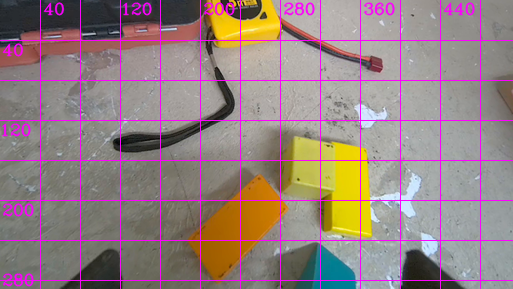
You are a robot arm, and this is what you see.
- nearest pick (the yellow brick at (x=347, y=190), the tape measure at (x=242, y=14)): The yellow brick
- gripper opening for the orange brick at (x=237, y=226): 2.9 centimetres
